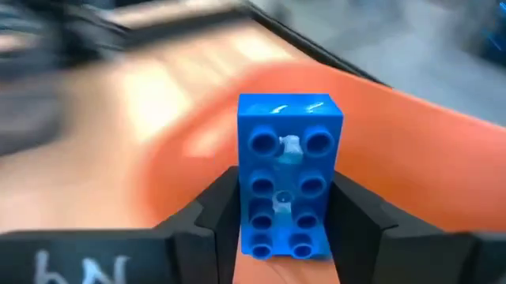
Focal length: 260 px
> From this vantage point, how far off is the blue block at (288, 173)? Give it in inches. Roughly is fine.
3 inches
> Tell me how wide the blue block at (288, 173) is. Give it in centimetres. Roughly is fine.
3 centimetres
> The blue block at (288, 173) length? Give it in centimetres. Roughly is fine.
6 centimetres
